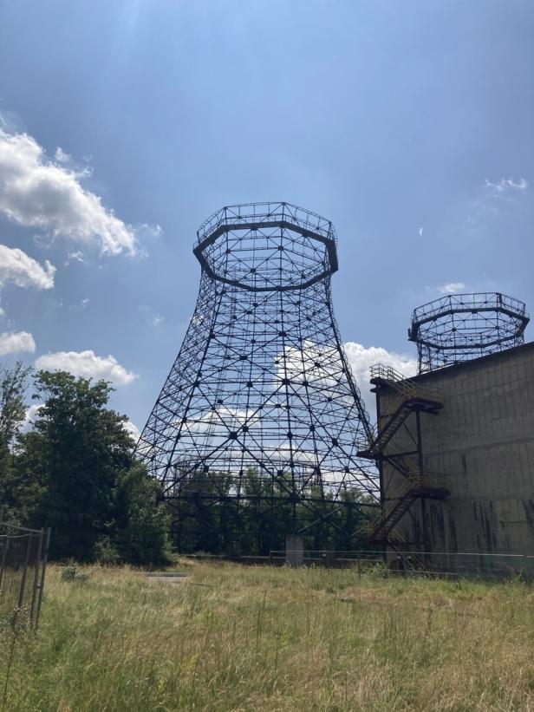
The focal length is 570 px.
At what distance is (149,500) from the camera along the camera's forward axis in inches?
1345

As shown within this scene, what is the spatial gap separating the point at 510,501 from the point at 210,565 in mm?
15643

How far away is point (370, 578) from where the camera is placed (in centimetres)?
1880

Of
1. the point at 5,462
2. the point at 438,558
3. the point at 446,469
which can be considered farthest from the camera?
the point at 5,462

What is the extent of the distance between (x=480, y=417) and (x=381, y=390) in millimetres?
6602

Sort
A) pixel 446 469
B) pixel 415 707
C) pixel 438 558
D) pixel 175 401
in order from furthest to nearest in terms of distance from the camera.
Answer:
pixel 175 401, pixel 446 469, pixel 438 558, pixel 415 707

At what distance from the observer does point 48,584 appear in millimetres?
14328

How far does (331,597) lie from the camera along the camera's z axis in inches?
544

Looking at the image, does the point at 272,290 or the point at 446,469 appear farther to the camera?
the point at 272,290

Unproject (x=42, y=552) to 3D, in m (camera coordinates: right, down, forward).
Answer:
(-3.81, 3.33, 9.59)

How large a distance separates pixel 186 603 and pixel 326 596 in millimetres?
4059

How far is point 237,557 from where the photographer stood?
3497cm

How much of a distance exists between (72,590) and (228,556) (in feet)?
76.6

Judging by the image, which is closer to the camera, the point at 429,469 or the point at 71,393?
the point at 429,469

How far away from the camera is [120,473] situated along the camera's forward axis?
3309 centimetres

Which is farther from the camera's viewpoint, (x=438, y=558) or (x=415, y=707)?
(x=438, y=558)

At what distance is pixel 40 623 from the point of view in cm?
858

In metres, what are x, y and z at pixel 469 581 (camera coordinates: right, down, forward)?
(6.15, 6.84, 17.20)

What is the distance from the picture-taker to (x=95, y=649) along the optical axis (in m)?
6.75

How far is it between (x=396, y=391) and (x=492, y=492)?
24.6 ft

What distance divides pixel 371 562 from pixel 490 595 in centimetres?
1483

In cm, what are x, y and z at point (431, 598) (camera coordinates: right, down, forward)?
(382, 565, 1319)

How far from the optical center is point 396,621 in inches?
375
